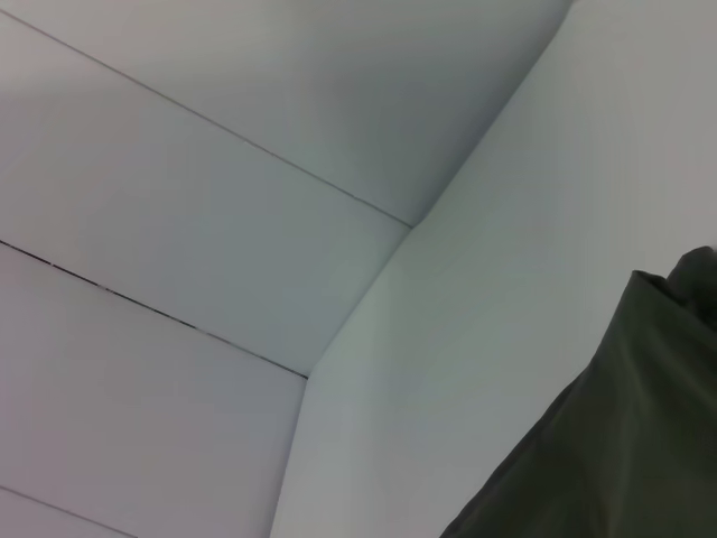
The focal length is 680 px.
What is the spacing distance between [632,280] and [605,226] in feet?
0.514

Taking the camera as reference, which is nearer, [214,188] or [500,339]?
[500,339]

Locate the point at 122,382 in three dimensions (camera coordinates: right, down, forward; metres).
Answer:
(-0.389, 0.179, 1.095)

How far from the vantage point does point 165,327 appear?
1192 mm

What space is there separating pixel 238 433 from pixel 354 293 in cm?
30.7

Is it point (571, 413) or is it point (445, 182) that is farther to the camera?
point (445, 182)

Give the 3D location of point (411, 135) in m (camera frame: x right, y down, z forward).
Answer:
(0.067, -0.195, 0.974)

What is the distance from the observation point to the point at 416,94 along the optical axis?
93.7 centimetres

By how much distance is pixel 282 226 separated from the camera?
1.079 m

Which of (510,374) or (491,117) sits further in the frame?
(491,117)

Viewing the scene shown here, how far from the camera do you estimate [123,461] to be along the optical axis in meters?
1.021

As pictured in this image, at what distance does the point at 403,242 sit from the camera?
3.565 feet

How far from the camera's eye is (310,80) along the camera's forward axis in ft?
3.045

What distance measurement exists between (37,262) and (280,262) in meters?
0.403

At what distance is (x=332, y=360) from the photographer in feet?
3.851

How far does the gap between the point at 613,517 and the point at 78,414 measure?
870mm

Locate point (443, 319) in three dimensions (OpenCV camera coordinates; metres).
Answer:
(0.089, 0.056, 0.773)

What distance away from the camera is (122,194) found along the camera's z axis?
1.052 metres

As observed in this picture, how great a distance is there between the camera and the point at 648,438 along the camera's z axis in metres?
0.358

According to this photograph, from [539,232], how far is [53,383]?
0.774m

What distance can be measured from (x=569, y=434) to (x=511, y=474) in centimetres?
6.9

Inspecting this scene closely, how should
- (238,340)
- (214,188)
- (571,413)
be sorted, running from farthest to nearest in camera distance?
(238,340), (214,188), (571,413)

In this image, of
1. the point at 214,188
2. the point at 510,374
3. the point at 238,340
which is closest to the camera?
the point at 510,374
